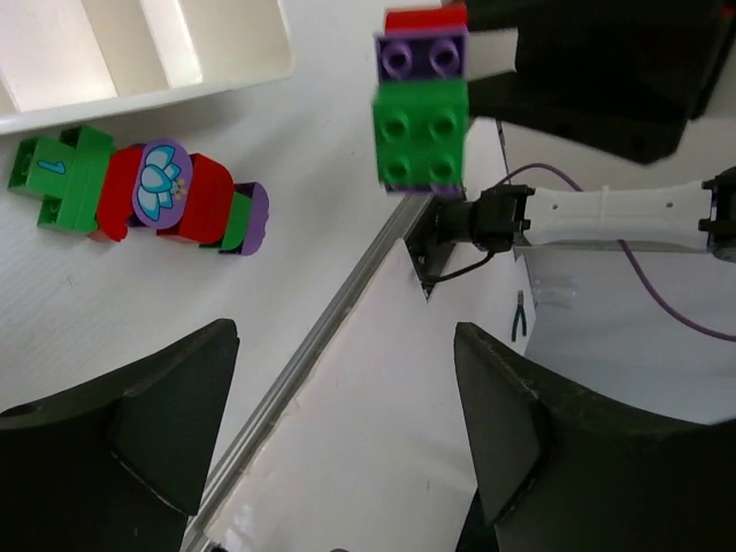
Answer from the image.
What's the real length of the purple studded brick at pixel [409, 56], longest dimension in inches? -> 1.2 in
will need to grip the green square brick at pixel [420, 117], how wide is it
Report lengths in inches. -> 1.2 in
Can you see whether the blue flower or the purple studded brick at pixel [409, 56] is farther from the camera? -> the blue flower
